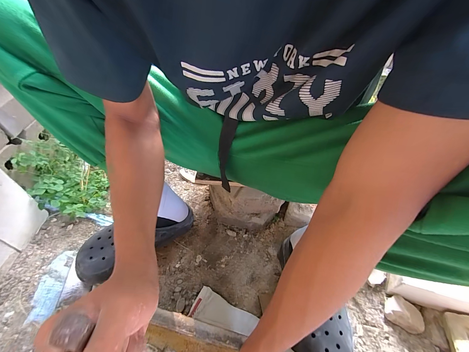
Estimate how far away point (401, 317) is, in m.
0.436
